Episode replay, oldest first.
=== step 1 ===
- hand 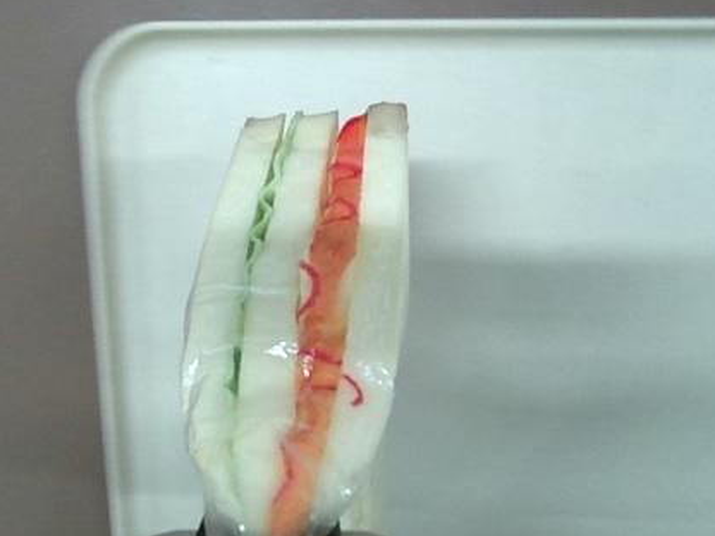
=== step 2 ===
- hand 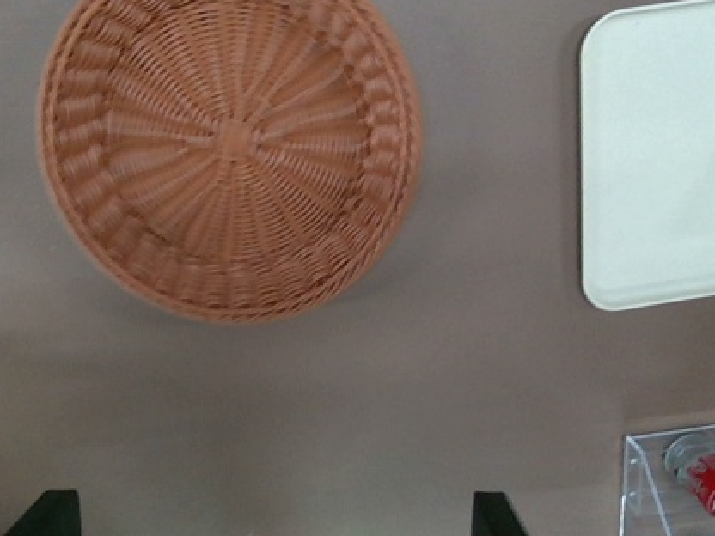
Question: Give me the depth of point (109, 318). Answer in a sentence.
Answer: In this image, the depth of point (109, 318) is roughly 60.1 cm.

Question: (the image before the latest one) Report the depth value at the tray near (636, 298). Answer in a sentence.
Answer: Seen from the camera, the tray near (636, 298) lies at a depth of 28.1 cm.

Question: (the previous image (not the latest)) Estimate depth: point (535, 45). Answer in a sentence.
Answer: Point (535, 45) lies at roughly 26.6 cm from the camera.

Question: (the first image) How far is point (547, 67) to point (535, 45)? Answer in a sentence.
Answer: The actual distance between point (547, 67) and point (535, 45) is close to 1.0 cm.

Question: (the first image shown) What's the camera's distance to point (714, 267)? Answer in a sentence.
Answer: Point (714, 267) lies at roughly 27.7 cm from the camera.

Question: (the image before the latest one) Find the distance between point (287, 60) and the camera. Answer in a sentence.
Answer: Seen from the camera, point (287, 60) lies at a depth of 27.2 cm.

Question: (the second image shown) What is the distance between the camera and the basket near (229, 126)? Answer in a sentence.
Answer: Along the camera's viewing axis, the basket near (229, 126) is 54.5 cm out.

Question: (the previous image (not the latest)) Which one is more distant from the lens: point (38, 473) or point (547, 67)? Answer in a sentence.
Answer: Ranking point (38, 473) and point (547, 67) by depth, the farther comes out as point (38, 473).

